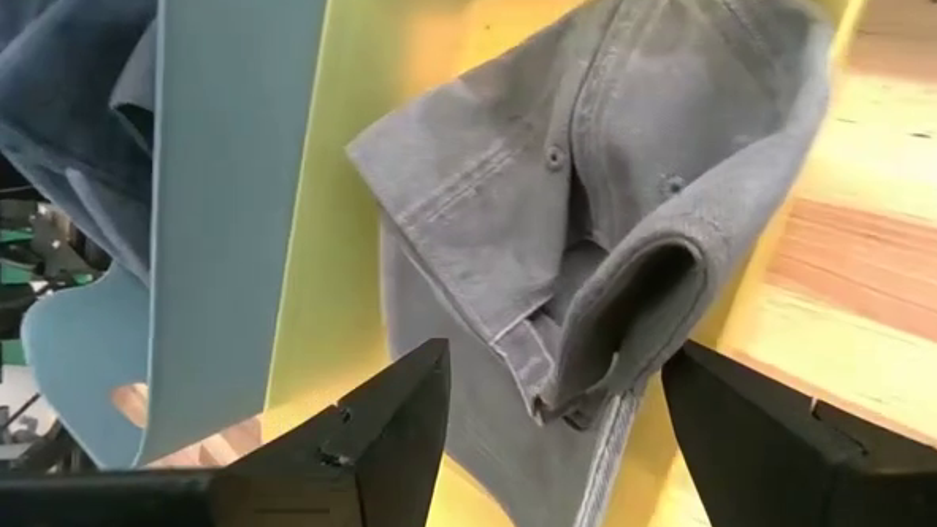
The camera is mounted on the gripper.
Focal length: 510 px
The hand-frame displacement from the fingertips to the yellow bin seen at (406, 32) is 6.2cm left, 7.6cm up and 16.2cm forward.
